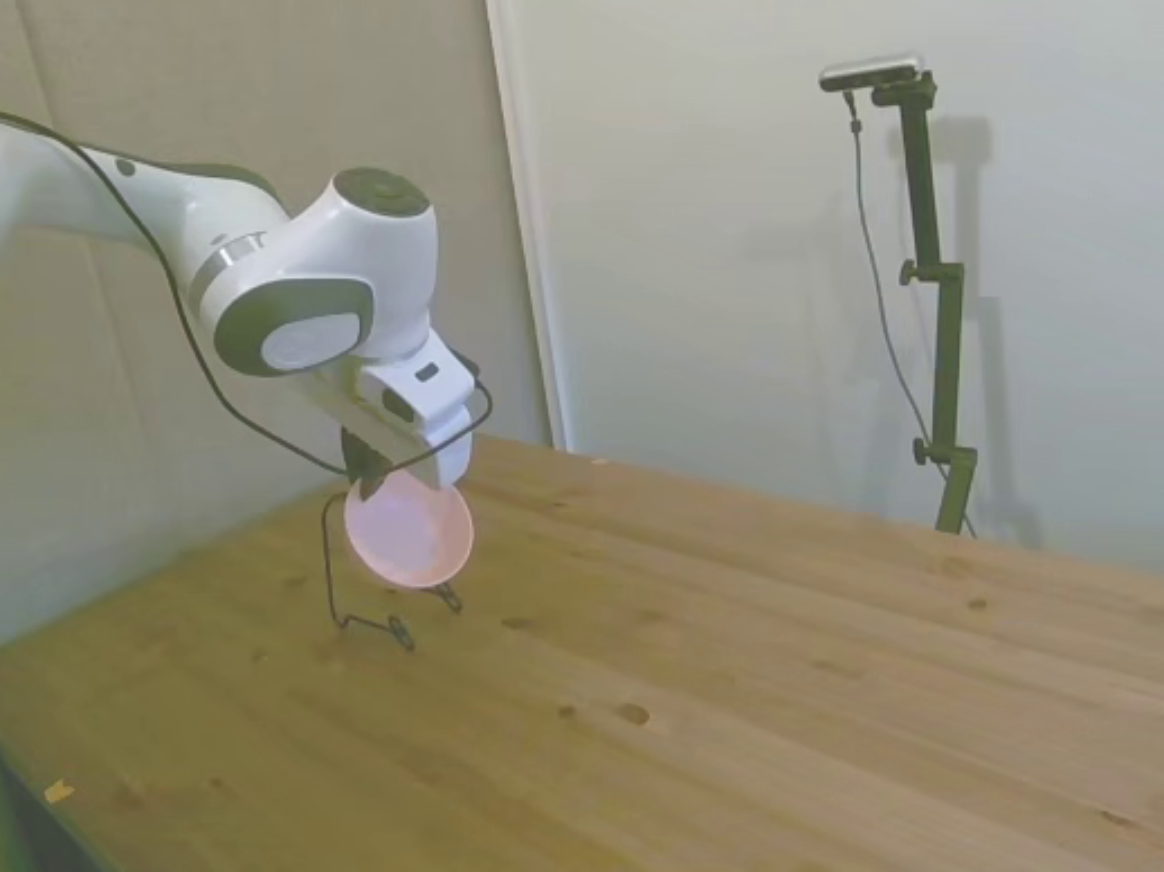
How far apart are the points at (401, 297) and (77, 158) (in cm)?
22.4
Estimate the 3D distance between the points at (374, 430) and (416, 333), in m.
0.118
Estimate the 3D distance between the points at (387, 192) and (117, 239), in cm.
19.1
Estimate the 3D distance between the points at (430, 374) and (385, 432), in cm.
8.4
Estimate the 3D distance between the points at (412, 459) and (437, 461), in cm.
3.8
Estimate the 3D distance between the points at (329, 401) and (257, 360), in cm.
18.8
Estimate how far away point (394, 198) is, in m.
0.621
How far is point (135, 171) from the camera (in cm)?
60.1
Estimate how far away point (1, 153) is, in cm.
46.4
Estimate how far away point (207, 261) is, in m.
0.600
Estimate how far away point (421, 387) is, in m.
0.696
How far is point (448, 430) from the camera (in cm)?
71.4
